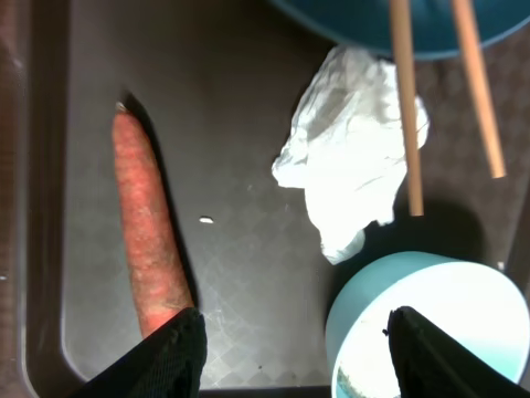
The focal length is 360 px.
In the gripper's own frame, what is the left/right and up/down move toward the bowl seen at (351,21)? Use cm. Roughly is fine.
3 cm right and 7 cm up
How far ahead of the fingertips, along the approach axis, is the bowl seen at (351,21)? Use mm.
About 110 mm
